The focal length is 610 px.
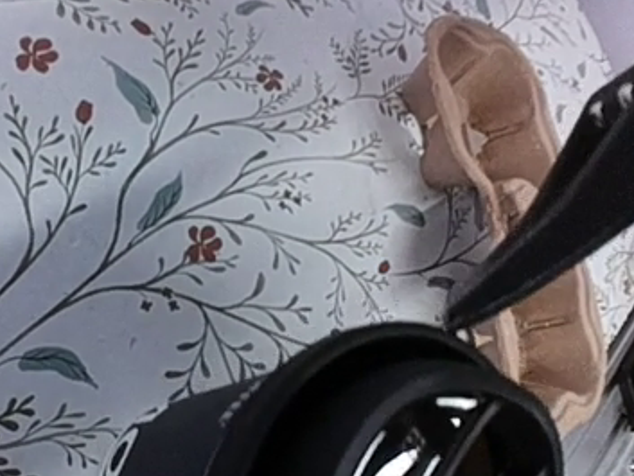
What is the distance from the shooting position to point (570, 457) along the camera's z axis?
1.135ft

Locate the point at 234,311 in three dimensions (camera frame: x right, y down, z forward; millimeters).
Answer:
(-31, 28, 227)

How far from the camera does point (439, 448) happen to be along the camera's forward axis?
110 mm

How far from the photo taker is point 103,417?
0.186 metres

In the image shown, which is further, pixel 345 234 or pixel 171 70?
pixel 345 234

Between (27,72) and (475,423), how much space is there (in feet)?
0.612

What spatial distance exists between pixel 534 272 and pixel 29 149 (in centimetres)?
16.4

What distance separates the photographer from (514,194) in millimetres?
291

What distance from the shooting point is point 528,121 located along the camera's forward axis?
13.10 inches

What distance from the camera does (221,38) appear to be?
0.259 metres

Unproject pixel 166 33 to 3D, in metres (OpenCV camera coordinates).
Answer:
(-0.061, -0.087, 0.242)

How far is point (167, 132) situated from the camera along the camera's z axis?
0.230 metres

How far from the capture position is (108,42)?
224 mm

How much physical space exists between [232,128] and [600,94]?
0.150 meters

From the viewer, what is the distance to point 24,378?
0.173 metres

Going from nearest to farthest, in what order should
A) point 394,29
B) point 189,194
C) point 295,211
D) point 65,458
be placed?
point 65,458
point 189,194
point 295,211
point 394,29

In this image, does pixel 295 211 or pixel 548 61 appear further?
pixel 548 61

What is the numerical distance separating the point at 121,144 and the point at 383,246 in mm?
129

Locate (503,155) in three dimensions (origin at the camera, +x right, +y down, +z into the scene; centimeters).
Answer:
(10.8, -4.8, 34.2)

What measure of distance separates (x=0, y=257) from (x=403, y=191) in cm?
19.3

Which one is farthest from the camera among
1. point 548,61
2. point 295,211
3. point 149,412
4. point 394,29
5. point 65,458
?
point 548,61

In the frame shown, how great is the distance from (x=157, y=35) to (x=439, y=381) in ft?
0.627

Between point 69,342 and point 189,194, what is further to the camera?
point 189,194
